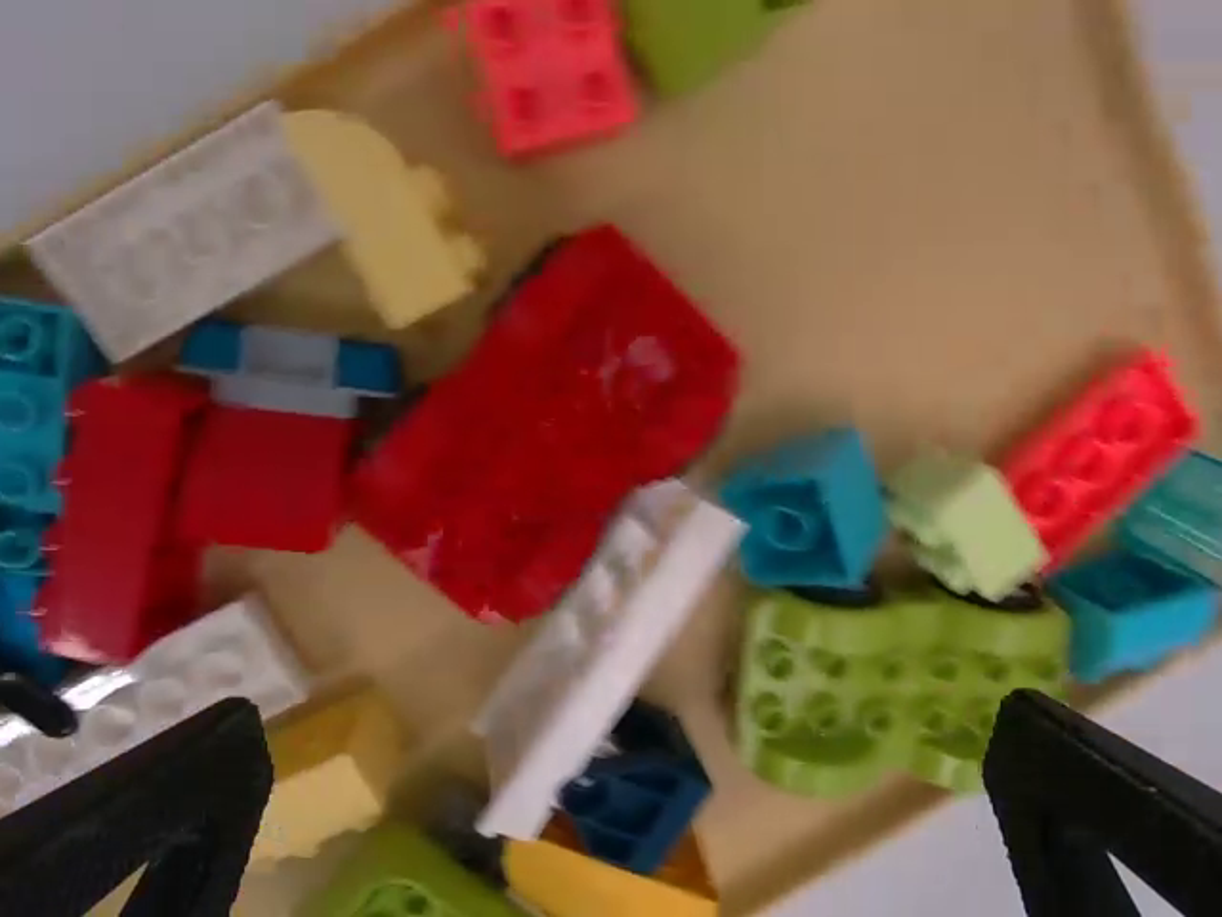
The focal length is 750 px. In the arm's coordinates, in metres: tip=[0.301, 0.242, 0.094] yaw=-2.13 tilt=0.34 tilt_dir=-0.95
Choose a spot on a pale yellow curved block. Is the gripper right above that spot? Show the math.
Pale yellow curved block: at (394, 214)
Spot straight below the gripper: (581, 552)
Error right in the image ≈ -0.040 m
Error up in the image ≈ 0.079 m
Image right, in the arm's axes = (cos(yaw), sin(yaw)) = (cos(-2.13), sin(-2.13)) = (-0.531, -0.848)
Image up, in the arm's axes = (-sin(yaw), cos(yaw)) = (0.848, -0.531)
Move = error right * image right + error up * image up = -0.040 * (-0.531, -0.848) + 0.079 * (0.848, -0.531) = (0.088, -0.008) m
New position = tip + move = (0.301, 0.242) + (0.088, -0.008) = (0.389, 0.234) m
Length of the move = sqrt(0.088^2 + (-0.008)^2) = 0.088 m
Lined up (within 0.02 m)? 0.088 >= 0.02, so no
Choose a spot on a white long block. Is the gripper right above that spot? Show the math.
White long block: at (606, 661)
Spot straight below the gripper: (581, 552)
Error right in the image ≈ 0.005 m
Error up in the image ≈ -0.027 m
Image right, in the arm's axes = (cos(yaw), sin(yaw)) = (cos(-2.13), sin(-2.13)) = (-0.531, -0.848)
Image up, in the arm's axes = (-sin(yaw), cos(yaw)) = (0.848, -0.531)
Move = error right * image right + error up * image up = 0.005 * (-0.531, -0.848) + (-0.027) * (0.848, -0.531) = (-0.026, 0.010) m
New position = tip + move = (0.301, 0.242) + (-0.026, 0.010) = (0.275, 0.252) m
Length of the move = sqrt((-0.026)^2 + 0.010^2) = 0.028 m
Lined up (within 0.02 m)? 0.028 >= 0.02, so no
